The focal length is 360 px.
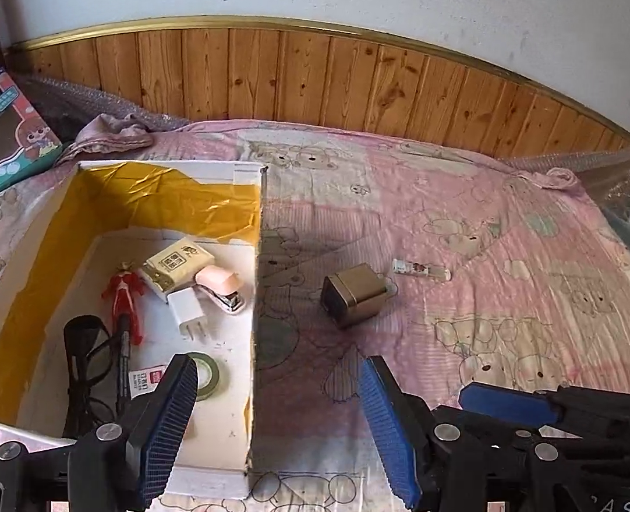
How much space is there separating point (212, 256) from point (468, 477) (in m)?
0.368

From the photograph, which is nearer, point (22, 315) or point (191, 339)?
point (22, 315)

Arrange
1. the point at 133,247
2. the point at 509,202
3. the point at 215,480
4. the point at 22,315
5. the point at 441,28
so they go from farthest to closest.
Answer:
the point at 509,202, the point at 441,28, the point at 133,247, the point at 22,315, the point at 215,480

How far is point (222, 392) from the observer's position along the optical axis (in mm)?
309

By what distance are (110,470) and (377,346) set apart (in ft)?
1.109

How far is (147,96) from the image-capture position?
2.028 feet

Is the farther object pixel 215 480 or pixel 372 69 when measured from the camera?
pixel 372 69

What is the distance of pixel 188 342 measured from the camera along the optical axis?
1.116 ft

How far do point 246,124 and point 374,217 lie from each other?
0.328 m

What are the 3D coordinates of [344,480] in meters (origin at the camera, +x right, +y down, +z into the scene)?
(0.030, 0.193, 0.266)

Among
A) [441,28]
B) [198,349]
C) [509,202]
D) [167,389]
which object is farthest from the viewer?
[509,202]

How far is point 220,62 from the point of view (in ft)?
1.932

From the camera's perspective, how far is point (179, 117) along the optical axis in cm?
65.9

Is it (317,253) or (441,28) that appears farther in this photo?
(441,28)

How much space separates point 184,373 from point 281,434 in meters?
0.224

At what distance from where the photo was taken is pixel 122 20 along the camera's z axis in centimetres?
50.1

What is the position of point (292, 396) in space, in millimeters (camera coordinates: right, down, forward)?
(-19, 132, 318)

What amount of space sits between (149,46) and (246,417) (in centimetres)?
65.2

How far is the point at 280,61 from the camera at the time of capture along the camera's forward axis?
0.597m

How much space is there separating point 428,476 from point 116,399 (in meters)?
0.301

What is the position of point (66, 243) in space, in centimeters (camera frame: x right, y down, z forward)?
(-27.5, -1.7, 32.9)

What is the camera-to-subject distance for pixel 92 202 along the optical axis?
1.239ft

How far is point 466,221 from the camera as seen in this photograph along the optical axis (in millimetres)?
571
